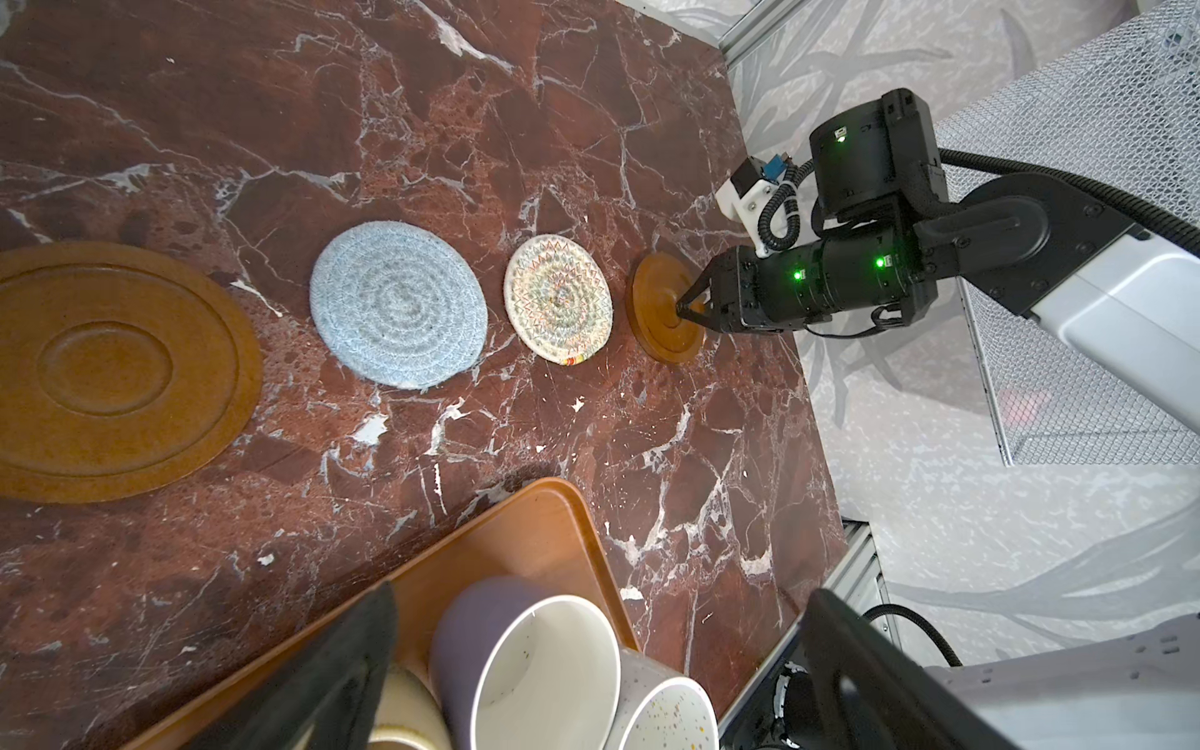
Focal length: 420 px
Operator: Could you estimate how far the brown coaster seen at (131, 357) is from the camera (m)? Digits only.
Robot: 0.20
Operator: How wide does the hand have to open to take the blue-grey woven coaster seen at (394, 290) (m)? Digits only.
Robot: 0.10
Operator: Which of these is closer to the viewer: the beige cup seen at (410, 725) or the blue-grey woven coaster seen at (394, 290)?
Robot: beige cup
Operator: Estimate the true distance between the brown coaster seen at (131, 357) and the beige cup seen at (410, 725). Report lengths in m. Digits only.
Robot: 0.20
